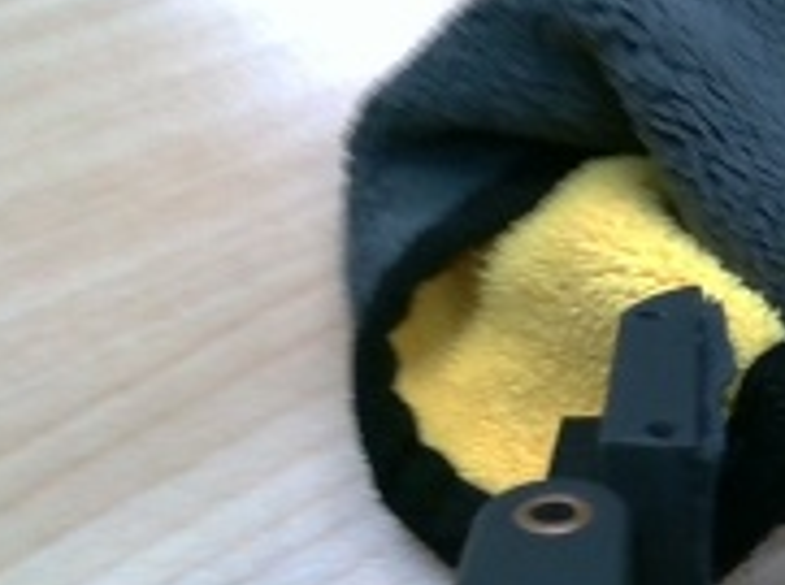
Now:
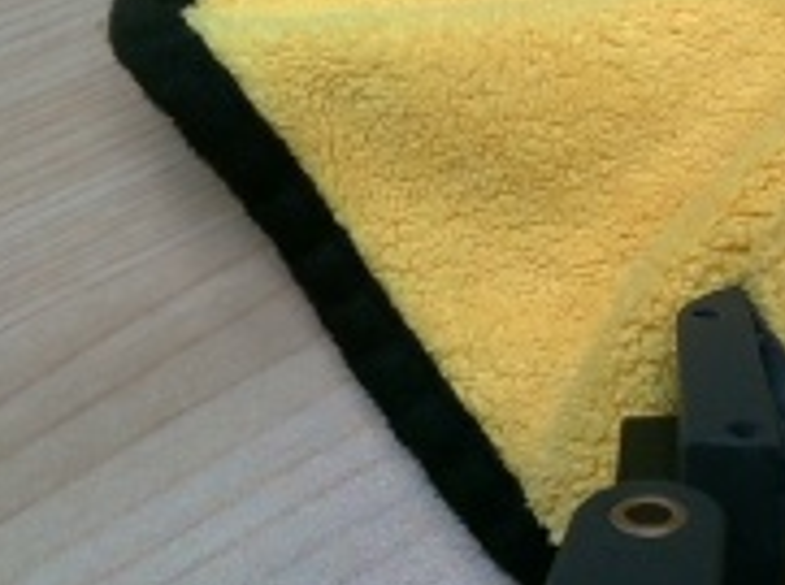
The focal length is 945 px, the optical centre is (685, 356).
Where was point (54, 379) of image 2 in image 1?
out of view
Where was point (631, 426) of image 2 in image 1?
on the gripper
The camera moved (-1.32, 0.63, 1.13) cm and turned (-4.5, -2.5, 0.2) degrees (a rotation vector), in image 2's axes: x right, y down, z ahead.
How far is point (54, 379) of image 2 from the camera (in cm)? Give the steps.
Same point in image 1: out of view, so can't triangulate
Estimated depth ≈ 12.1 cm
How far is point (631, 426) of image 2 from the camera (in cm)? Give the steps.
Same point in image 1: it moves with the camera, so can't triangulate
Estimated depth ≈ 8.9 cm
